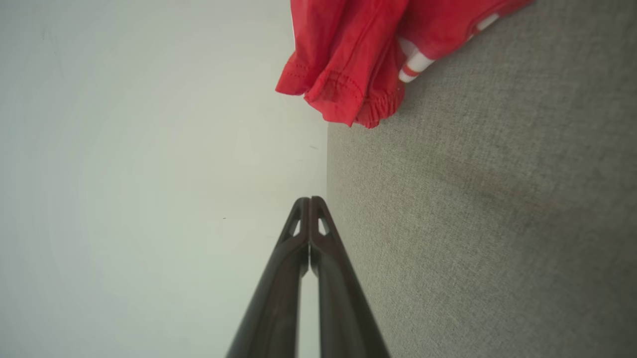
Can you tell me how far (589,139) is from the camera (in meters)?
0.085
